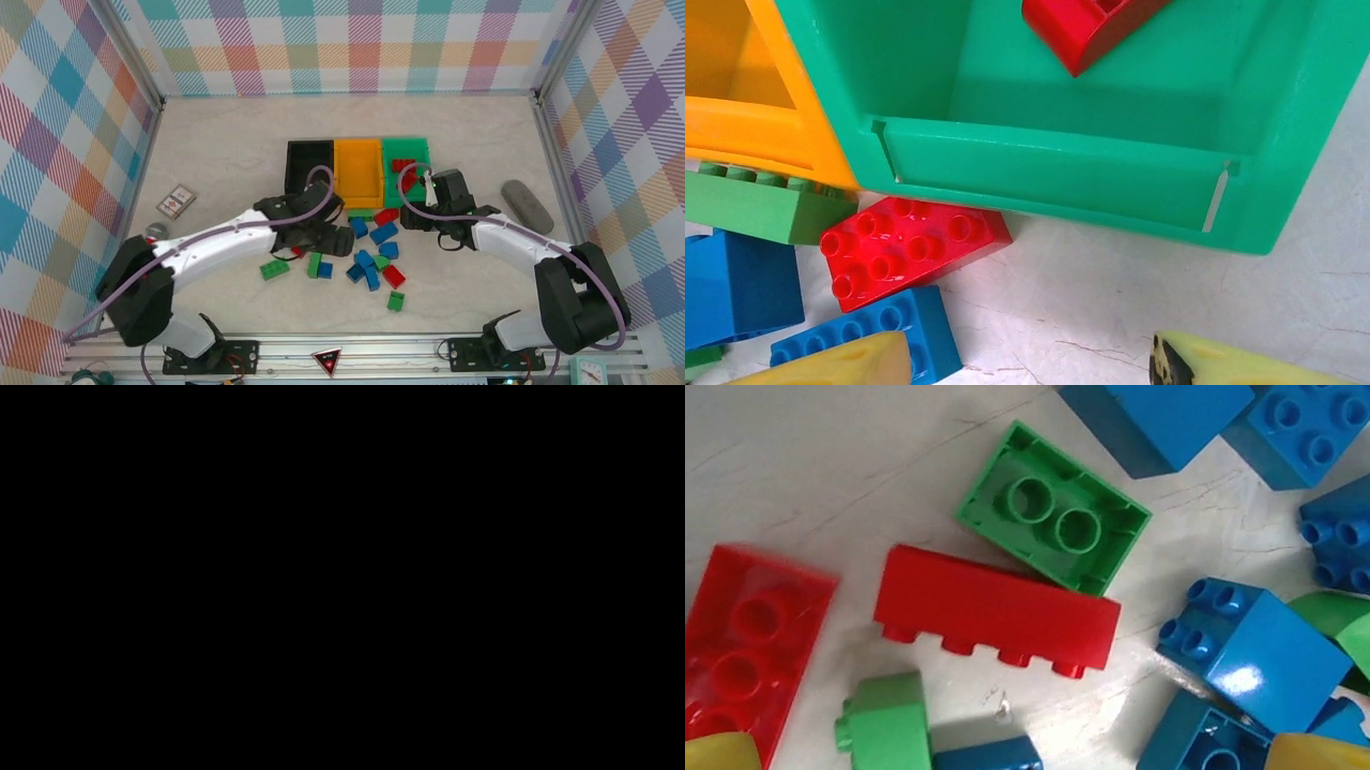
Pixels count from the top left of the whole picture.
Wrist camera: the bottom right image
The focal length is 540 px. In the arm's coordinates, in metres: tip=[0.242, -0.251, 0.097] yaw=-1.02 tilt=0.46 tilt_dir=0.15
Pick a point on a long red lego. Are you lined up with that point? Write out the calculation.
Long red lego: at (995, 613)
Where the gripper would land: (963, 661)
Offset right in the image: about 0.005 m
Offset up in the image: about 0.020 m
Image right, in the arm's axes = (cos(yaw), sin(yaw)) = (cos(-1.02), sin(-1.02)) = (0.523, -0.852)
Image up, in the arm's axes = (-sin(yaw), cos(yaw)) = (0.852, 0.523)
Move = offset right * image right + offset up * image up = 0.005 * (0.523, -0.852) + 0.020 * (0.852, 0.523) = (0.020, 0.006) m
Target = tip + move = (0.242, -0.251) + (0.020, 0.006) = (0.262, -0.245) m
Distance to move = sqrt(0.020^2 + 0.006^2) = 0.021 m
Lined up (within 0.02 m)? 0.021 >= 0.02, so no
